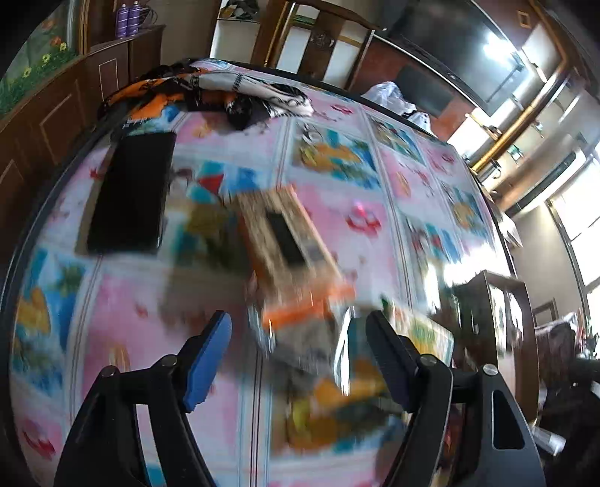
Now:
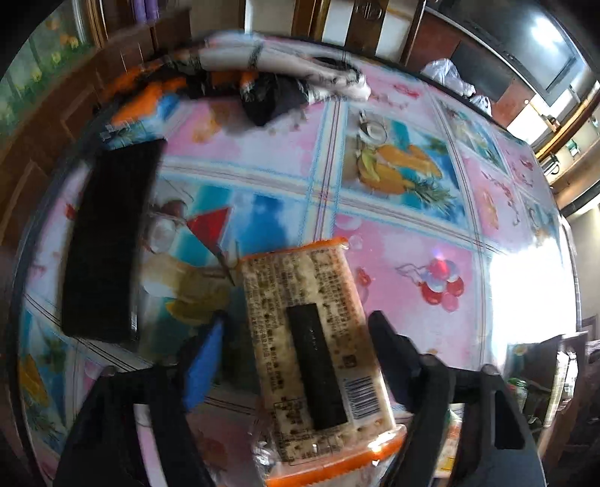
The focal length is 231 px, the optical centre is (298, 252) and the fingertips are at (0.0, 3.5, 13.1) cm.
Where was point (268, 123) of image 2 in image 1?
[245, 128]
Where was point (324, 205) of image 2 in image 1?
[281, 175]
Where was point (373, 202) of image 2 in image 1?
[312, 175]
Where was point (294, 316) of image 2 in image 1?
[271, 218]
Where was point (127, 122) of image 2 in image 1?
[141, 118]
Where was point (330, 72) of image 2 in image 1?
[286, 96]
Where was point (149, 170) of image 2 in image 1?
[168, 149]
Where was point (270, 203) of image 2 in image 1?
[248, 173]
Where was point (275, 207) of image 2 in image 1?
[251, 175]
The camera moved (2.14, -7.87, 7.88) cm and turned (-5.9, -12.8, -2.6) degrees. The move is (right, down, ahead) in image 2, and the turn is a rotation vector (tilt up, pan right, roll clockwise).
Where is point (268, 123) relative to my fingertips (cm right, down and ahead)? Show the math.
Same point in image 1: (245, 128)
Lens distortion: too large to triangulate
Depth by eye ~ 16.9 cm
Right of the camera ~ -2.5 cm
Down from the camera ~ -10.7 cm
From the fingertips = (right, down, depth) - fingertips = (-2.5, -10.7, 16.9) - (0.0, 3.5, 13.1) = (-2.5, -14.2, 3.8) cm
Between the fingers? no
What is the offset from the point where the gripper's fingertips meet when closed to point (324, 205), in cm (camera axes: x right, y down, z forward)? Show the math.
Same point in image 1: (281, 175)
Lens distortion: too large to triangulate
Depth by eye ~ 15.6 cm
Right of the camera = (x - centre x) * depth / focal length = (324 - 298) * 15.6 / 231 = 1.8 cm
Down from the camera = (y - centre y) * depth / focal length = (205 - 252) * 15.6 / 231 = -3.2 cm
From the fingertips = (right, down, depth) - fingertips = (1.8, -3.2, 15.6) - (0.0, 3.5, 13.1) = (1.8, -6.7, 2.5) cm
Between the fingers? no
